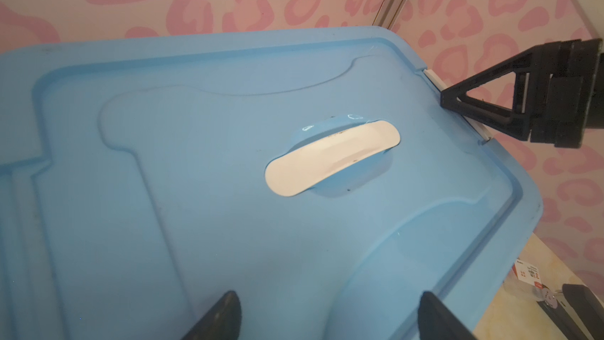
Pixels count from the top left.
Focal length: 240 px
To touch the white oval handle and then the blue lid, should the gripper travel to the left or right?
left
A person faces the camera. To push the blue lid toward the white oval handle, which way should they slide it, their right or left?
left
